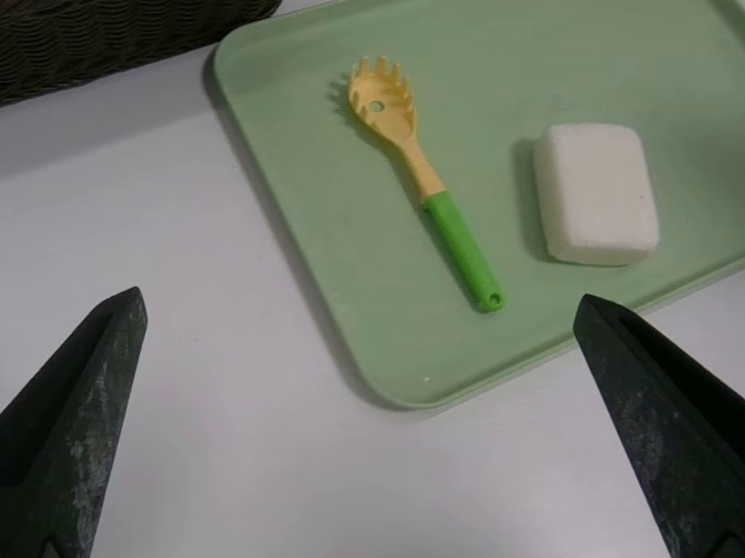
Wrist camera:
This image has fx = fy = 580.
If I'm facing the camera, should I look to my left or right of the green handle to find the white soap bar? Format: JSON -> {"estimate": "left"}
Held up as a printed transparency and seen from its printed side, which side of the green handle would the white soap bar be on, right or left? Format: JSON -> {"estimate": "right"}
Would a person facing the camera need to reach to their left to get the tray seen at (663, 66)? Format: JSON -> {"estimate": "yes"}
